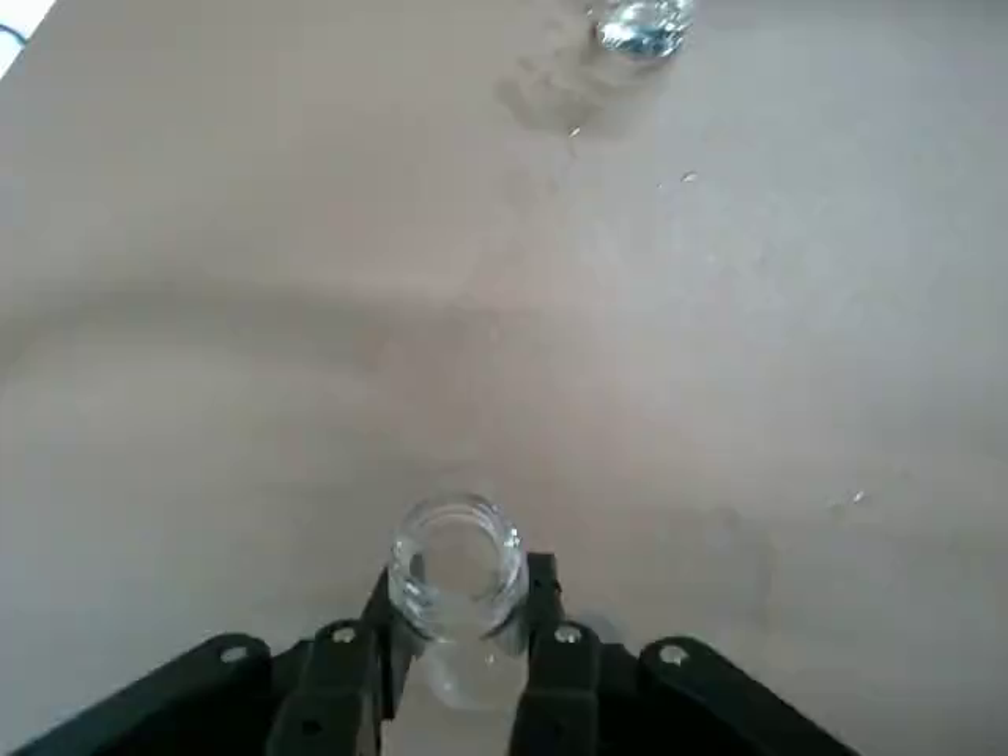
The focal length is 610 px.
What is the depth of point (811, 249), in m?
0.31
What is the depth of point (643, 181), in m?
0.33
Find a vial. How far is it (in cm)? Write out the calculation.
Pixel: (457, 563)
Endpoints: (392, 601), (523, 601)
Size in pixels = 523 - 392 = 131 px
Actual size ≈ 2.7 cm
Distance from the camera = focal length × actual size / size in pixels = 610 × 2.7 / 131 = 12.6 cm
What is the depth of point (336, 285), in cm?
31.2
